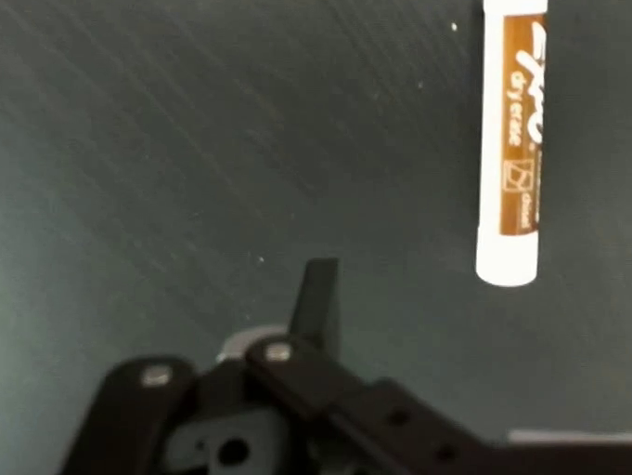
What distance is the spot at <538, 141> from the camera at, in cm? About 18.8 cm
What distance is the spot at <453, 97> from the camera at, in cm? About 19.9 cm
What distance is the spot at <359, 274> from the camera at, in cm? About 22.1 cm
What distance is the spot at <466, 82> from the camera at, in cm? About 19.7 cm
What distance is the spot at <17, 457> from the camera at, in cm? About 25.1 cm
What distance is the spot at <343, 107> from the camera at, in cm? About 20.1 cm
